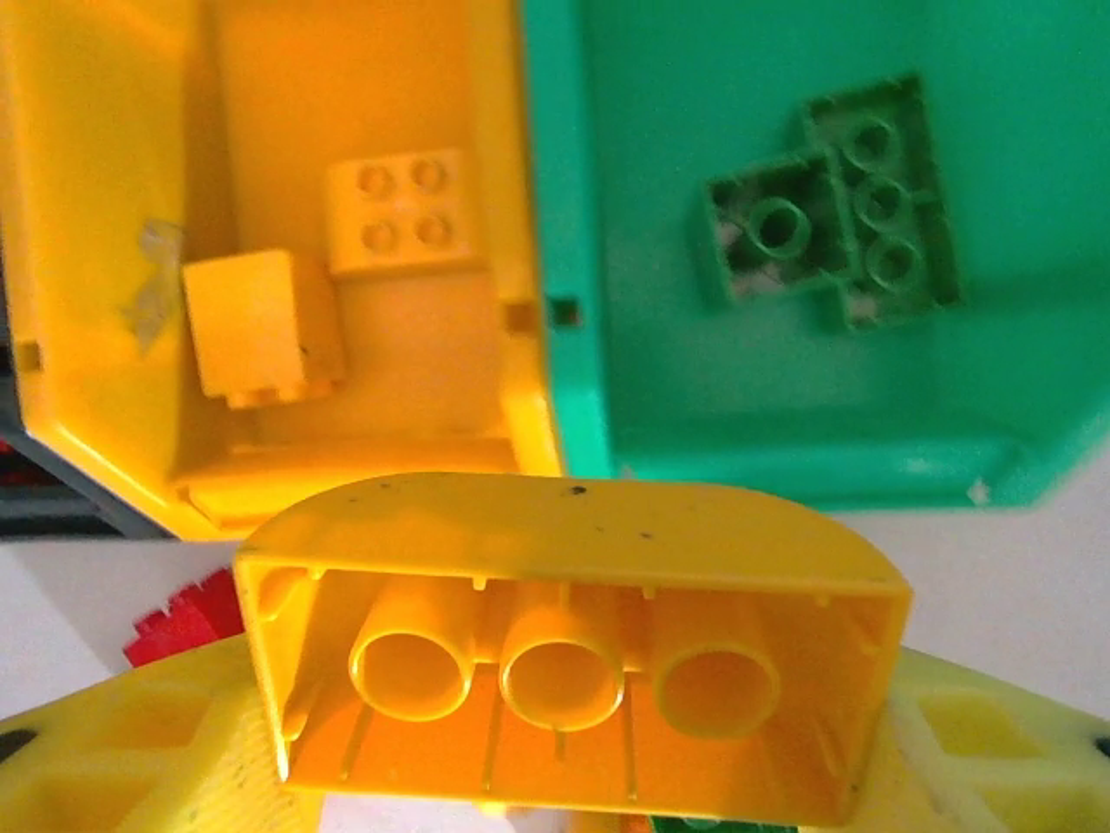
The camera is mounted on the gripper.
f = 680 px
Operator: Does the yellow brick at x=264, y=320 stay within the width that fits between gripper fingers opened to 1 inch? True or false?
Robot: false
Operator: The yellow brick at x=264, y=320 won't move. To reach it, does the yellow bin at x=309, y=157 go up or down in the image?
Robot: down
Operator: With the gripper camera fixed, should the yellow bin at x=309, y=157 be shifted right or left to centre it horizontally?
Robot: right
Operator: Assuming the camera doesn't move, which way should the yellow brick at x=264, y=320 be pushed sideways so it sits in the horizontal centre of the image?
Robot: right
